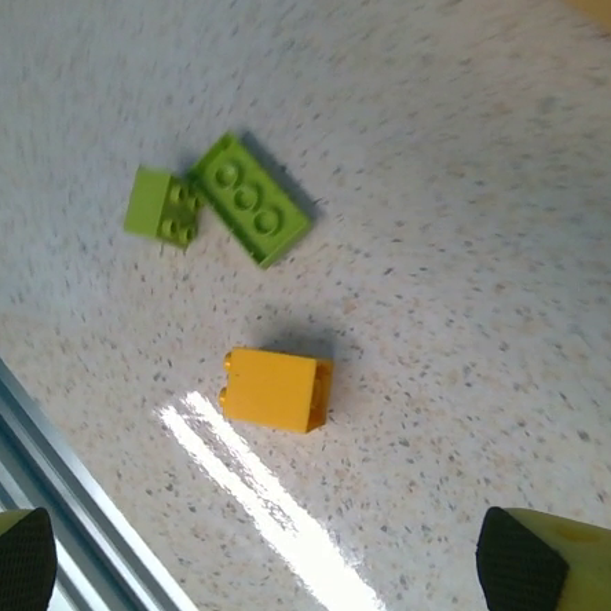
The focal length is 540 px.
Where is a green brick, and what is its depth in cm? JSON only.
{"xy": [251, 205], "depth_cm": 26.0}
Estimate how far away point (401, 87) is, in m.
0.245
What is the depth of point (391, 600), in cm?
23.7
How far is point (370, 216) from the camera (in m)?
0.248
